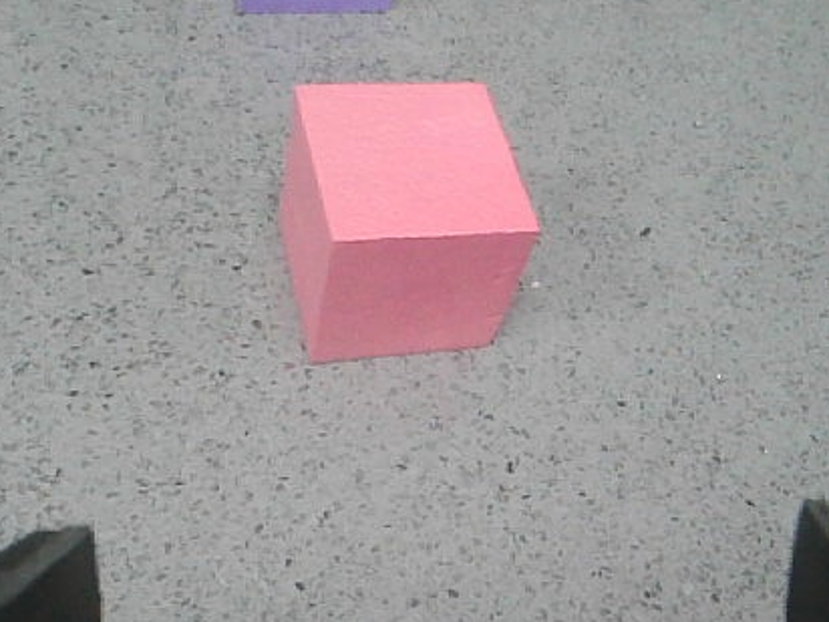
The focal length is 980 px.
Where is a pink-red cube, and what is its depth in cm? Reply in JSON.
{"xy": [409, 222], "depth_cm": 26.6}
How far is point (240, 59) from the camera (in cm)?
37.0
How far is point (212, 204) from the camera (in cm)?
32.8
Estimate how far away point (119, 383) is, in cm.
28.4
